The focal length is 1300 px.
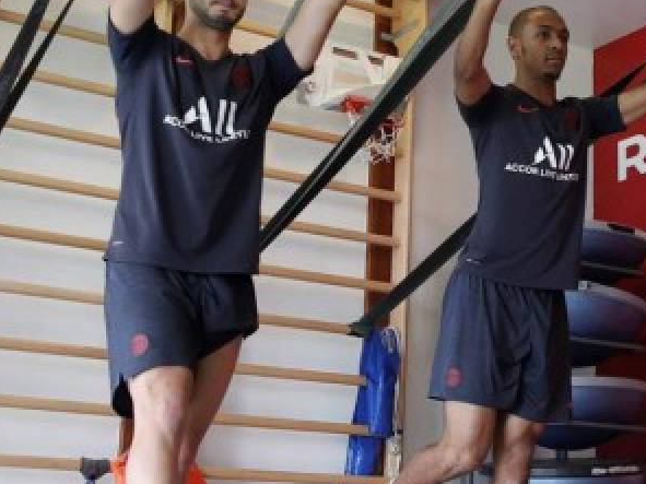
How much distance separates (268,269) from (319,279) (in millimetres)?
205

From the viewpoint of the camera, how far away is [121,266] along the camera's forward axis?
2628mm

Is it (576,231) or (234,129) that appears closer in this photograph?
(234,129)

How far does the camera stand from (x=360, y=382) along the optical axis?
178 inches

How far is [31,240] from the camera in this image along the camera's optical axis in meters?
4.21

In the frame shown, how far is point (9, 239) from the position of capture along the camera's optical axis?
166 inches

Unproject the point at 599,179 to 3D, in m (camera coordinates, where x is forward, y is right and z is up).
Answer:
(5.40, 1.16, 0.26)

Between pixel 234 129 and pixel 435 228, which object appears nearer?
pixel 234 129

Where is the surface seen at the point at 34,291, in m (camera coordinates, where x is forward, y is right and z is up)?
(4.05, -0.88, -0.15)

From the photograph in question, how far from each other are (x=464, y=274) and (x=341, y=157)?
50 cm

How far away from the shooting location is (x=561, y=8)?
5.21 metres

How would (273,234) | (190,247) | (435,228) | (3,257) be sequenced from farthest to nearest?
(435,228) > (3,257) > (273,234) > (190,247)

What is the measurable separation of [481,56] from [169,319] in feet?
4.05

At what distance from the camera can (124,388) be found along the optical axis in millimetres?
2642

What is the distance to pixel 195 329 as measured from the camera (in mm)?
2637

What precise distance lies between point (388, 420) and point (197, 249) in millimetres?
1980

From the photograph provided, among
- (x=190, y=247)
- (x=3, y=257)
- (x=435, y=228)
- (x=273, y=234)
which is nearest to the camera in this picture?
(x=190, y=247)

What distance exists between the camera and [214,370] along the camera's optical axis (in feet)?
8.98

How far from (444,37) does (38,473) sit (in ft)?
6.71

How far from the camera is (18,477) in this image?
4.08 metres

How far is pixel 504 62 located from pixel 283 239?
4.27 feet

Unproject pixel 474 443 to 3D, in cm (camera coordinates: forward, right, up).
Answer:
(334, 39, -52)

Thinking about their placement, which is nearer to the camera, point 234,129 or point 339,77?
point 234,129
